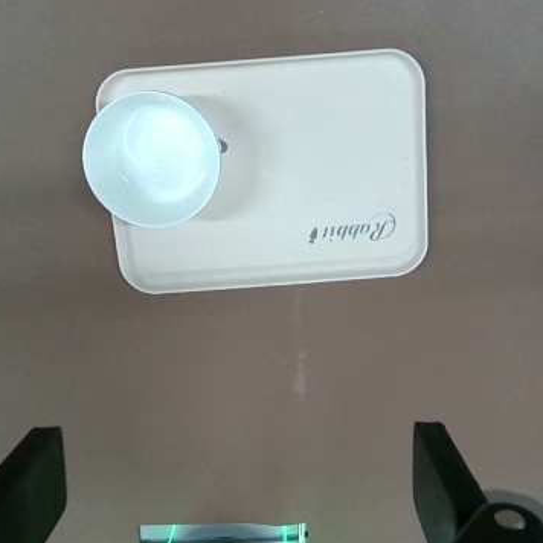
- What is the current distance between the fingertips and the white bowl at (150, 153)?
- ~42.1 centimeters
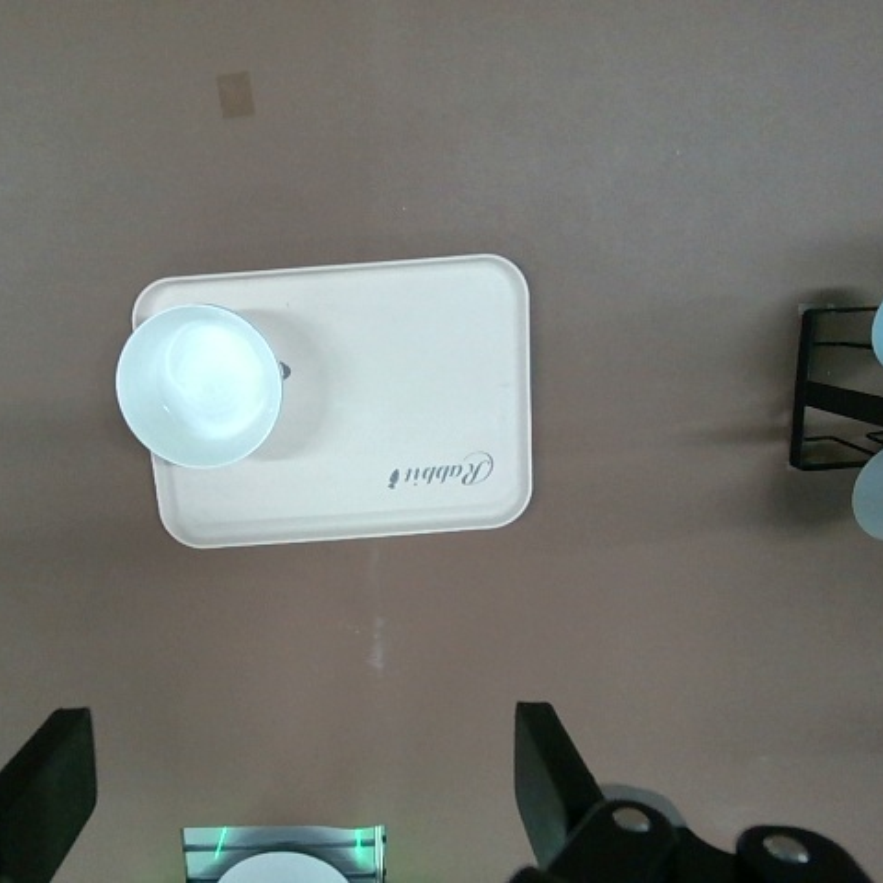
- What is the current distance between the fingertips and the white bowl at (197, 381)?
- ~42.1 centimeters
